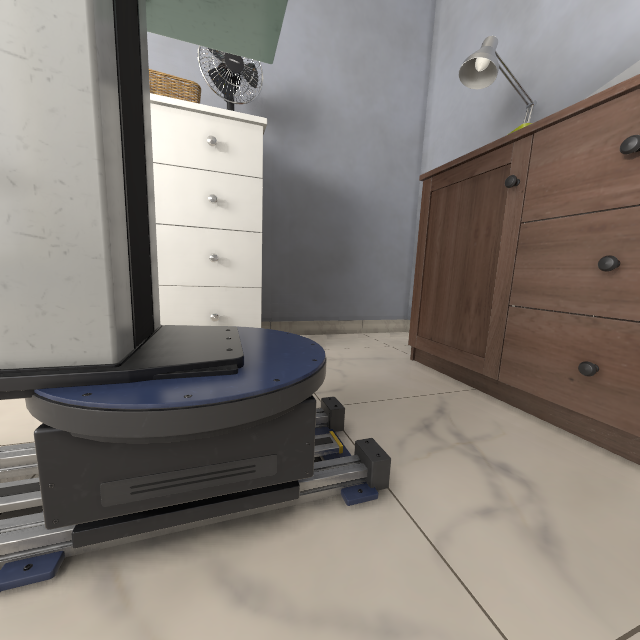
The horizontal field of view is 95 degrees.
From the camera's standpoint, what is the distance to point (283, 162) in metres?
1.585

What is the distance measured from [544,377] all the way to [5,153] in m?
1.079

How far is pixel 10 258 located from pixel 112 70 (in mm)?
249

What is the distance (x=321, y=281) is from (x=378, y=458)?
4.422 ft

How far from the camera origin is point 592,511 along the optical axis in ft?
1.613

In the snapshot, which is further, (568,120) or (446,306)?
(446,306)

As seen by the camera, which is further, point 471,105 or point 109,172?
point 471,105

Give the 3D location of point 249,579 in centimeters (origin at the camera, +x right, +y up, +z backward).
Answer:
(-8.7, -32.1, -36.1)

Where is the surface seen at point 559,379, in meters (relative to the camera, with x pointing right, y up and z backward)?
(0.608, -0.151, -0.740)

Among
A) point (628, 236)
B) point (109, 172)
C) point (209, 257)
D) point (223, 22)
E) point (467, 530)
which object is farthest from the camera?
point (209, 257)

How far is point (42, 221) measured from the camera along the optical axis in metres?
0.309

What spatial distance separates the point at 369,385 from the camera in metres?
1.012

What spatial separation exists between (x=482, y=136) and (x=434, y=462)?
1.557 meters

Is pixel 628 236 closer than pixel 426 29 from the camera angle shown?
Yes

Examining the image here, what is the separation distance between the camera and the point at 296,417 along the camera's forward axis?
1.343 feet

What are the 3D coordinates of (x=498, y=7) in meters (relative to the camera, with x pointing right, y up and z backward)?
(0.821, 1.438, -1.340)

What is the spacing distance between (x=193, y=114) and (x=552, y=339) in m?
1.340

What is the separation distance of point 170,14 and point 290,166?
110.2cm

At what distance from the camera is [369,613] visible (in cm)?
33.0

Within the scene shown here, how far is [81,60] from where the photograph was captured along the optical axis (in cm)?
29.7

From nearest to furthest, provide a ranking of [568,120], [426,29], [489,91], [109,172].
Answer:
[109,172]
[568,120]
[489,91]
[426,29]

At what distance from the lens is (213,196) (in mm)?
1071

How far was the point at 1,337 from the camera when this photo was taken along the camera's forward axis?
0.314 metres
